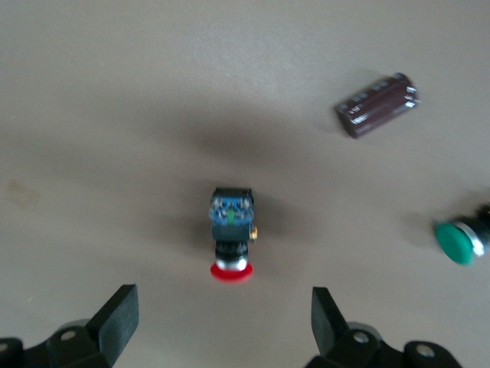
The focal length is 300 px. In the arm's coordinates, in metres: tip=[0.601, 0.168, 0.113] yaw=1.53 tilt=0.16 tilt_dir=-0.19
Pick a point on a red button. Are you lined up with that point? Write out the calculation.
Red button: pixel (231, 240)
Spot straight below the gripper: (235, 230)
Offset right in the picture ≈ -0.004 m
Offset up in the picture ≈ -0.009 m
Picture right, in the arm's axes = (cos(yaw), sin(yaw)) = (cos(1.53), sin(1.53)) = (0.041, 0.999)
Picture up, in the arm's axes = (-sin(yaw), cos(yaw)) = (-0.999, 0.041)
Move = offset right × picture right + offset up × picture up = -0.004 × (0.041, 0.999) + (-0.009) × (-0.999, 0.041) = (0.009, -0.004) m
New position = tip + move = (0.601, 0.168) + (0.009, -0.004) = (0.610, 0.164) m
Distance to move = √(0.009² + (-0.004)²) = 0.010 m
Lined up (within 0.02 m)? 0.010 < 0.02, so yes
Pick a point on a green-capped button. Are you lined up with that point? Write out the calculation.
Green-capped button: pixel (458, 241)
Spot straight below the gripper: (235, 230)
Offset right in the picture ≈ 0.191 m
Offset up in the picture ≈ -0.015 m
Picture right, in the arm's axes = (cos(yaw), sin(yaw)) = (cos(1.53), sin(1.53)) = (0.041, 0.999)
Picture up, in the arm's axes = (-sin(yaw), cos(yaw)) = (-0.999, 0.041)
Move = offset right × picture right + offset up × picture up = 0.191 × (0.041, 0.999) + (-0.015) × (-0.999, 0.041) = (0.023, 0.190) m
New position = tip + move = (0.601, 0.168) + (0.023, 0.190) = (0.624, 0.358) m
Distance to move = √(0.023² + 0.190²) = 0.191 m
Lined up (within 0.02 m)? 0.191 ≥ 0.02, so no
